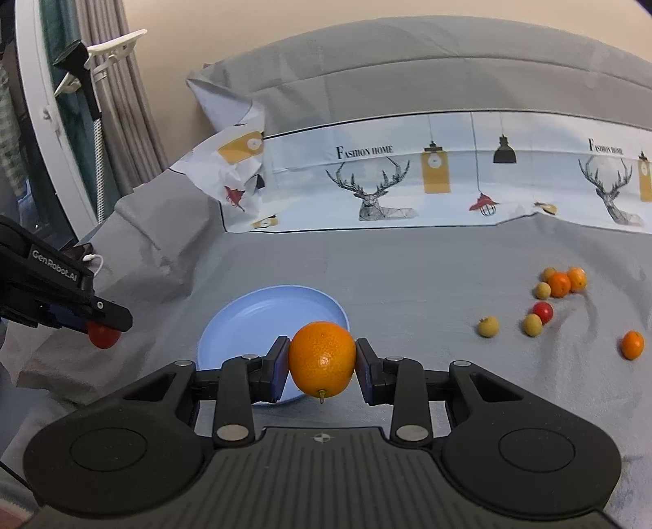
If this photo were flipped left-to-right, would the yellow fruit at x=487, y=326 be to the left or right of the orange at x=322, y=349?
left
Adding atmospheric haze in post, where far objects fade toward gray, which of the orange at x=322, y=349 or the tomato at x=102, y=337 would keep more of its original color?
the orange
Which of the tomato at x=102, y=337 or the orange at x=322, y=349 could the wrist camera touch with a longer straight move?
the tomato
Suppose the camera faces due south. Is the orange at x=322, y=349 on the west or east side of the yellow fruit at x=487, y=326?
east
